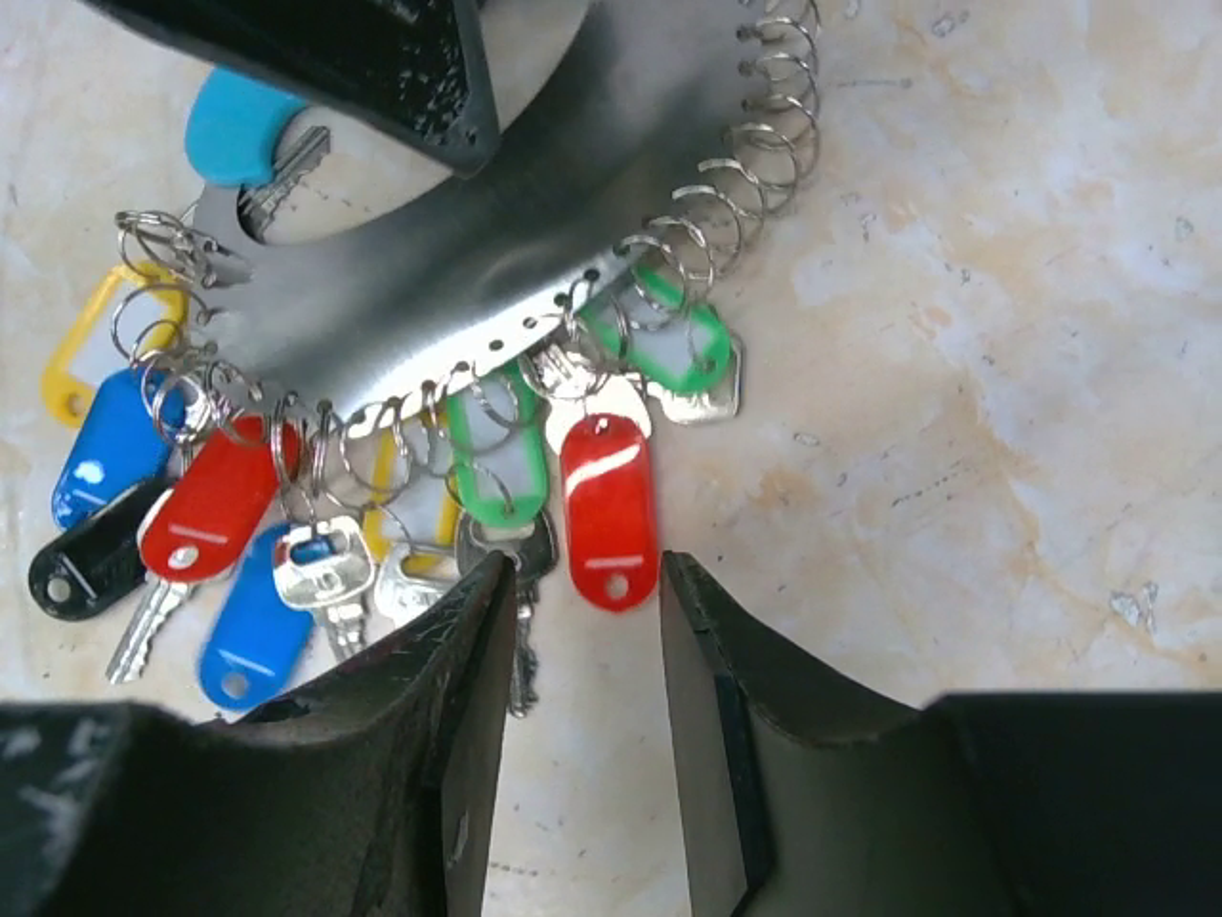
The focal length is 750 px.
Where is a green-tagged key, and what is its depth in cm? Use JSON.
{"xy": [499, 457], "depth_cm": 18.9}
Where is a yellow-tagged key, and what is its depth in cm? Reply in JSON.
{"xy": [86, 358], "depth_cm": 20.0}
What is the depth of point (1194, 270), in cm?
18.4
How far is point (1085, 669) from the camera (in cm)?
17.7
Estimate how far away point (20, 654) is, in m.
0.20
